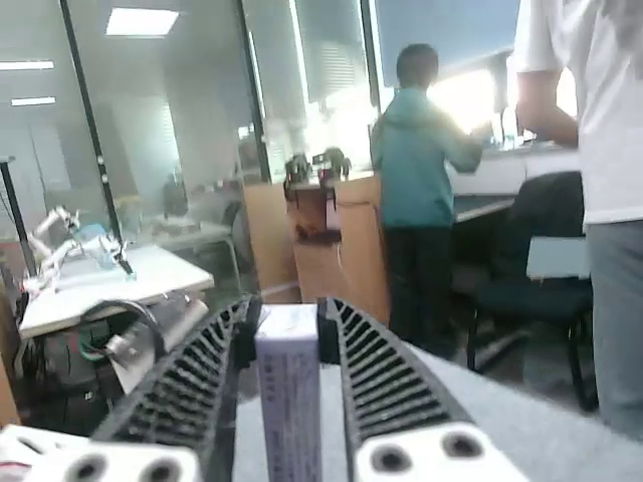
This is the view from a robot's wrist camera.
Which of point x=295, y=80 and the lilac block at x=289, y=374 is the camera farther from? point x=295, y=80
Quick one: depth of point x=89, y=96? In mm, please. approx. 2242 millimeters
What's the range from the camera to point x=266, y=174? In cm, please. approx. 266.2 centimeters
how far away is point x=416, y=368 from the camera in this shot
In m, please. approx. 0.098 meters
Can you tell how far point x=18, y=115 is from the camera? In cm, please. approx. 210.7 centimeters
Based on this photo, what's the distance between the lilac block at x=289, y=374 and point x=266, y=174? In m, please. approx. 2.586 meters
